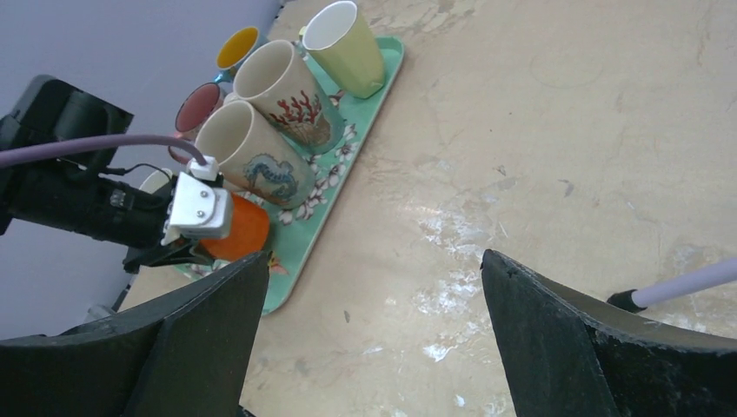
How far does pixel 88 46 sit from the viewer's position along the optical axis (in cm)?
59.3

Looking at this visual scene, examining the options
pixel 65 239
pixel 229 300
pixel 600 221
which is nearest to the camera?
pixel 229 300

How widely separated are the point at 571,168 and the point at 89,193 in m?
0.454

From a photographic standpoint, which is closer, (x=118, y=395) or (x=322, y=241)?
(x=118, y=395)

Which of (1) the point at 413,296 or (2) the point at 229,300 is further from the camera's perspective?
(1) the point at 413,296

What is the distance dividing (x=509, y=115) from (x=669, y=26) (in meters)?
0.183

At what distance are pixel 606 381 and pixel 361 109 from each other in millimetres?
521

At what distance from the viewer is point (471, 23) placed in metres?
0.531

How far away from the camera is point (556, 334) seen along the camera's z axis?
0.090m

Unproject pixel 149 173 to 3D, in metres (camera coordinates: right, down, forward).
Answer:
(-0.421, -0.075, 0.699)

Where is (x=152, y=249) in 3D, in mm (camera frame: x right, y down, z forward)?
(-216, 35, 363)

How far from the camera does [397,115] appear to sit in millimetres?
522

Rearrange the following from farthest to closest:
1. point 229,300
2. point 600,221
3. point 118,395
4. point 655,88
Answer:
point 655,88
point 600,221
point 229,300
point 118,395

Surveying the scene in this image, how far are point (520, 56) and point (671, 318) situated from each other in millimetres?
335

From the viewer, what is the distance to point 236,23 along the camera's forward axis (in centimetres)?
79.4

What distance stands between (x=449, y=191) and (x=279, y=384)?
0.974 feet

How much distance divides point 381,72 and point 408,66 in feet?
0.156

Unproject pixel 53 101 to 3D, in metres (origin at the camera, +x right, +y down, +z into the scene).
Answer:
(-0.257, -0.090, 0.298)

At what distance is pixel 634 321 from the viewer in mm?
79

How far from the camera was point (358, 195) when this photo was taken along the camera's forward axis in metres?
0.495

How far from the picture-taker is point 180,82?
720mm

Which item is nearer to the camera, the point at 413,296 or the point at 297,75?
the point at 413,296

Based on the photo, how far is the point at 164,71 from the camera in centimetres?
69.3
